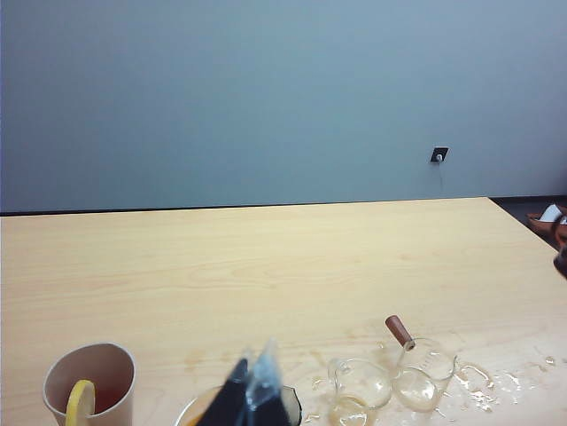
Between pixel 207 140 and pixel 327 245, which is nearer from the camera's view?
pixel 327 245

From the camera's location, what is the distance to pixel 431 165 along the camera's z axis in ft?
7.86

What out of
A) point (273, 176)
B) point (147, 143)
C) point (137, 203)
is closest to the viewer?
point (147, 143)

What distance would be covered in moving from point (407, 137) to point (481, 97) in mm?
455

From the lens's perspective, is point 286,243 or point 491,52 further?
point 491,52

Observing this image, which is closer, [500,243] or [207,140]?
[500,243]

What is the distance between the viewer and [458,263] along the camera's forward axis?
28.78 inches

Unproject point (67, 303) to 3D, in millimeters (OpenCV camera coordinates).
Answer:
(-295, 118, 534)

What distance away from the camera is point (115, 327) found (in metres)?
0.51

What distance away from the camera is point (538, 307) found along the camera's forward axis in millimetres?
656

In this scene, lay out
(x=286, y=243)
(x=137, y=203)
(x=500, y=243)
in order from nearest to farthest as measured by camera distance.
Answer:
(x=286, y=243) < (x=500, y=243) < (x=137, y=203)

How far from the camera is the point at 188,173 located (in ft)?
6.31

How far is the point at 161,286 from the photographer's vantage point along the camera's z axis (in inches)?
22.98

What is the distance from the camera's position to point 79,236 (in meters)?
0.66

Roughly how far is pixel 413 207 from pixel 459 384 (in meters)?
0.45

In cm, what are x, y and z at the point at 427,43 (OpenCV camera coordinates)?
(65.7, -82.4, 194.9)

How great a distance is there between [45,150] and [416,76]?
5.704ft

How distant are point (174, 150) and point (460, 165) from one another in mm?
1686

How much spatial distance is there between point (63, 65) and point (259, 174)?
37.03 inches

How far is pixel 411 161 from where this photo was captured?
7.656ft

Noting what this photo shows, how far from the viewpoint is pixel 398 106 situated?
2.10m

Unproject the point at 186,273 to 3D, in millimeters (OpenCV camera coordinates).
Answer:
(-159, 91, 613)

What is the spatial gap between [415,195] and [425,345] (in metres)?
2.05
